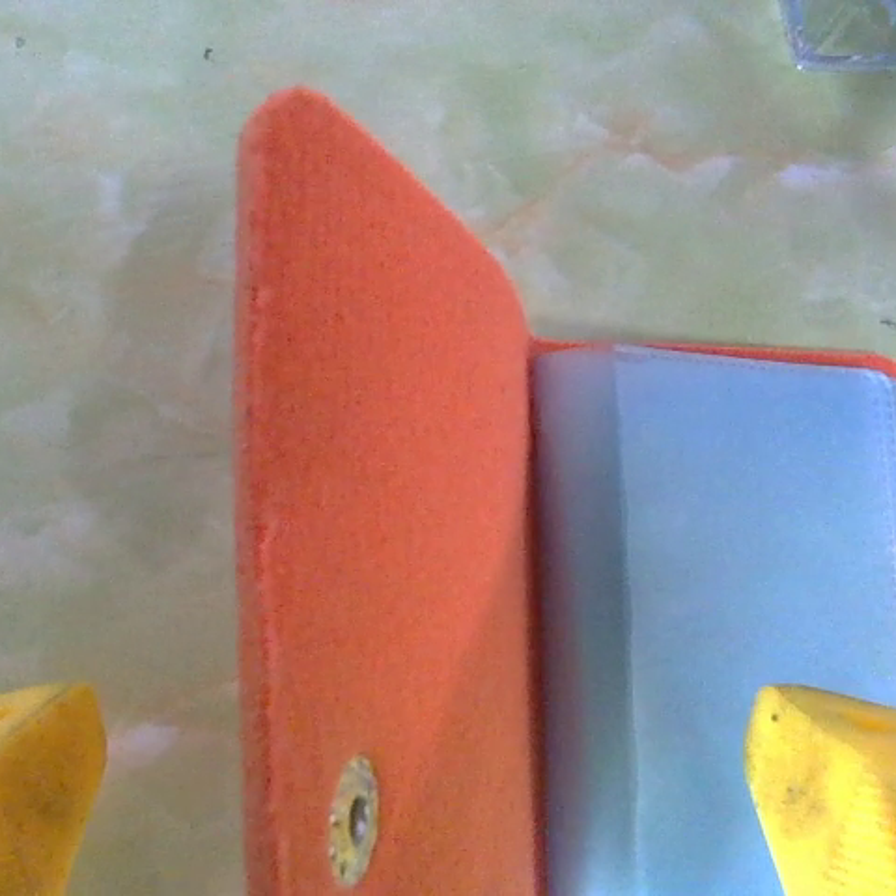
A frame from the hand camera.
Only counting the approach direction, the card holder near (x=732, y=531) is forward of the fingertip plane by 0.022 m.
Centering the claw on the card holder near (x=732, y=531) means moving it 0.046 m to the right and 0.008 m up.
